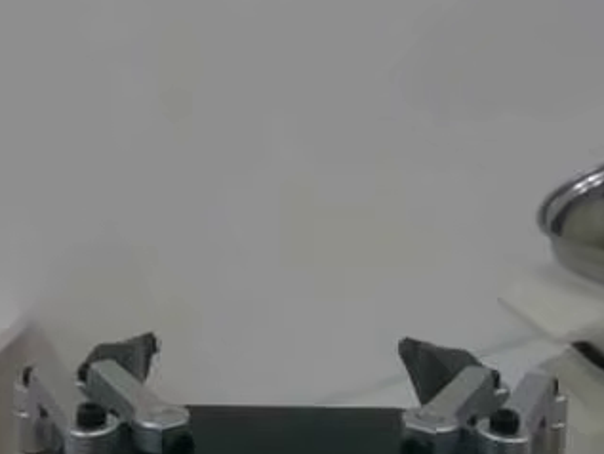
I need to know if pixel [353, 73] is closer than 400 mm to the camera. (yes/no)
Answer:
No.
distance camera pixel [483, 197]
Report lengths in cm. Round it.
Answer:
About 69 cm.
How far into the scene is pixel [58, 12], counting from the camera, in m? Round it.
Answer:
About 0.64 m.
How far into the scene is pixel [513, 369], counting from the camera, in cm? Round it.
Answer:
Somewhere near 68 cm.
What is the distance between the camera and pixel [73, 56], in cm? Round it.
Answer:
About 65 cm from the camera.
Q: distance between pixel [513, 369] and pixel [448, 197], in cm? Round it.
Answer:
approx 19 cm
